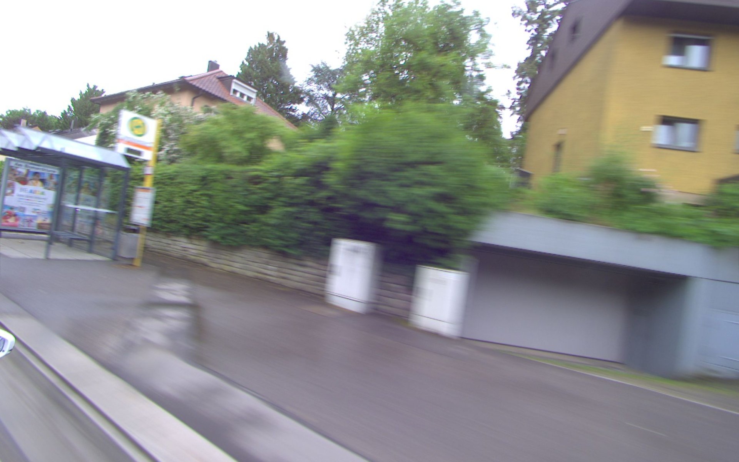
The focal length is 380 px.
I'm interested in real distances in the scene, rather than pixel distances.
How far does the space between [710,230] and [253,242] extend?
412 inches

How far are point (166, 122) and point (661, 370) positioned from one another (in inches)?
649

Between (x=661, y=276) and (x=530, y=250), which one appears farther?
(x=661, y=276)

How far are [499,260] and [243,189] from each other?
671 centimetres

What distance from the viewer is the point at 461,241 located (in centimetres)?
629

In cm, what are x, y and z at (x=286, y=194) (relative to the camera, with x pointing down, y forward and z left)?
(-104, 870, 193)

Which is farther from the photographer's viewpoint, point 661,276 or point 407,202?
point 661,276

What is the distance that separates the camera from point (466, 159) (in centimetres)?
625

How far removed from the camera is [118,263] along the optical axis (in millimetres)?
9395

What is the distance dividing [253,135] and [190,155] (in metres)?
4.16

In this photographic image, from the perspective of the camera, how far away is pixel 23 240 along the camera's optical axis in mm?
11801

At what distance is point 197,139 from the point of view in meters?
11.4

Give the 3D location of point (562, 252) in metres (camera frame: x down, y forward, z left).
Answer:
(0.22, 8.07, -4.05)

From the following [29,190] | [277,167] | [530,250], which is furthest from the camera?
[29,190]

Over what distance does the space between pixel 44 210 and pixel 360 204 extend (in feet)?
36.4

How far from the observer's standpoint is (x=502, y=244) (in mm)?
8046

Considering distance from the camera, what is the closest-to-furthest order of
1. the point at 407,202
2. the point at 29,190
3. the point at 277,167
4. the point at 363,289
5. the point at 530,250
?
1. the point at 407,202
2. the point at 363,289
3. the point at 530,250
4. the point at 277,167
5. the point at 29,190

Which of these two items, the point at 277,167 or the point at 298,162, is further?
the point at 277,167

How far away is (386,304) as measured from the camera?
733 cm

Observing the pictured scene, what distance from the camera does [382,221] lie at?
6824 millimetres

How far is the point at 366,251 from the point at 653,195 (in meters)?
6.59

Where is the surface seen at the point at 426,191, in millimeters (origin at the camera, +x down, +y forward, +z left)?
(-770, 6140, -888)

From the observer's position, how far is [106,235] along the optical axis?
14554 millimetres
